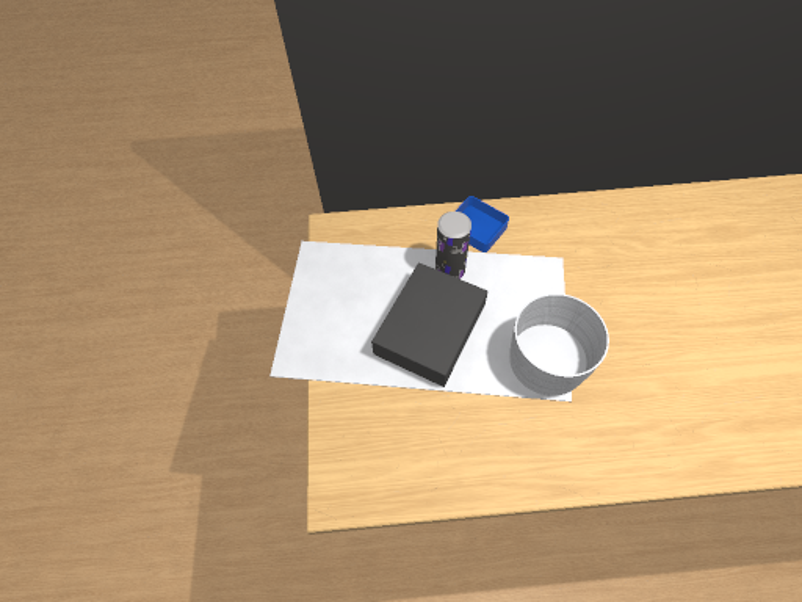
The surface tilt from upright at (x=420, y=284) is 90 deg.
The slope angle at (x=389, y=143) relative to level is 90 deg.
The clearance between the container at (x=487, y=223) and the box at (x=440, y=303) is 4.0 inches.
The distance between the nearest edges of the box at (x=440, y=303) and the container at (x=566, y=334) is 2.5 inches.
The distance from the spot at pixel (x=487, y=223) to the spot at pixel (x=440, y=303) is 8.9 inches.
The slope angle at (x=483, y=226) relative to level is 0 deg.
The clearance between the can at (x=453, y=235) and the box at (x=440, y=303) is 0.5 inches.
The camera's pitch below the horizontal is 60 deg.
